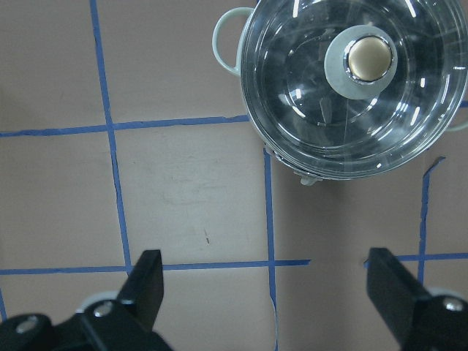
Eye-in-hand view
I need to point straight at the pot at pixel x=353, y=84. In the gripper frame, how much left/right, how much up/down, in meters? Right by 0.090 m, up by 0.087 m
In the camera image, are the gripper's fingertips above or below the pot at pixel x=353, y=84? Below
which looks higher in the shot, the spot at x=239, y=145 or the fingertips The spot at x=239, y=145
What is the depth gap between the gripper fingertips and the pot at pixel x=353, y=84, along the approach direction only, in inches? Approximately 7.2 in
